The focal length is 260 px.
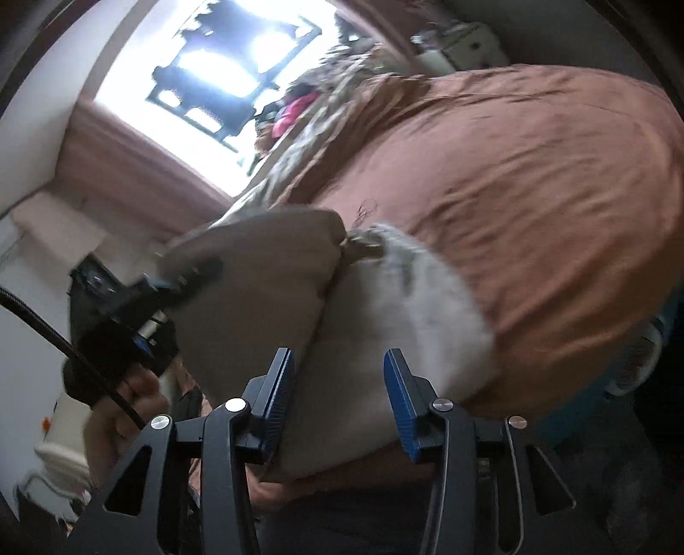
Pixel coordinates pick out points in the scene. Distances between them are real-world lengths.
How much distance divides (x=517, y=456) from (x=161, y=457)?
9.2 centimetres

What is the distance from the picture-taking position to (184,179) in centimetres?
148.0

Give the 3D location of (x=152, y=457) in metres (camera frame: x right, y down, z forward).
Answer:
(-0.048, 0.046, 0.047)

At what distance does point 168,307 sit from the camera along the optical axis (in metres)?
0.178

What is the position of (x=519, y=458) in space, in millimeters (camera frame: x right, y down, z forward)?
(47, 44, 45)

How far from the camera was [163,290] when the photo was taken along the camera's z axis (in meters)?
0.180

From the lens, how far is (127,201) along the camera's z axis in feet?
4.676

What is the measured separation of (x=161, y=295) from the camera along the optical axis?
0.584 feet

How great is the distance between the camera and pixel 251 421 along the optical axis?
6.8cm

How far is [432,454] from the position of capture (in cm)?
6.1

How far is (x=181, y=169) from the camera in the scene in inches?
57.18

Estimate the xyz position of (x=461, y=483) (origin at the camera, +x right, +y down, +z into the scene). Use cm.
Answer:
(2.8, 4.4, 4.2)

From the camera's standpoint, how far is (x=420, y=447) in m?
0.061
